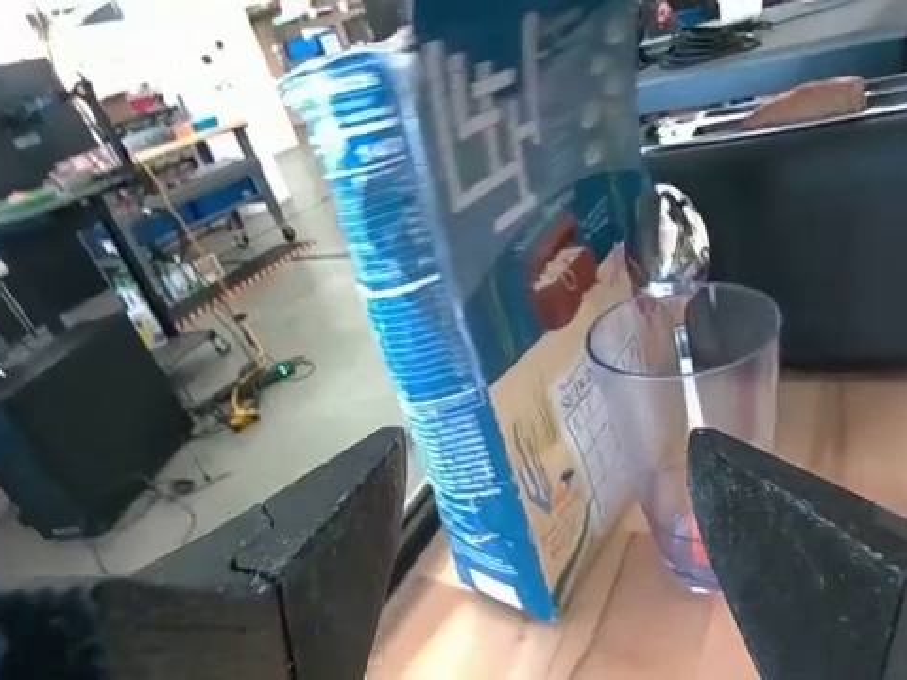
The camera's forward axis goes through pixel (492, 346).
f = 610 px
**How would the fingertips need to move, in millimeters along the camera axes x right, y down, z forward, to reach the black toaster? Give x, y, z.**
[209, -111, 273]

